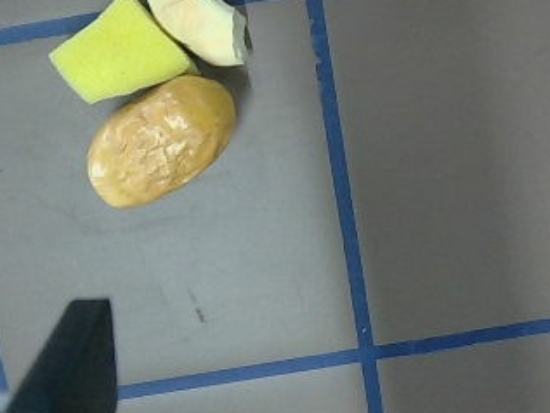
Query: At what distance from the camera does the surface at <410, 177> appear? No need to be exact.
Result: around 486 millimetres
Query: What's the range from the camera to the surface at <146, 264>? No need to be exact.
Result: around 500 millimetres
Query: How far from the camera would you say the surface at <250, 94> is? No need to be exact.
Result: around 479 millimetres
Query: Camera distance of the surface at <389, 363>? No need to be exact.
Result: around 509 millimetres
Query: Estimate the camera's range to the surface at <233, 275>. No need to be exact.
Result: around 500 millimetres
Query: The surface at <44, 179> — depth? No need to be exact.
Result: around 491 millimetres
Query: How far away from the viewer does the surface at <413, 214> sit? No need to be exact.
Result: around 490 millimetres
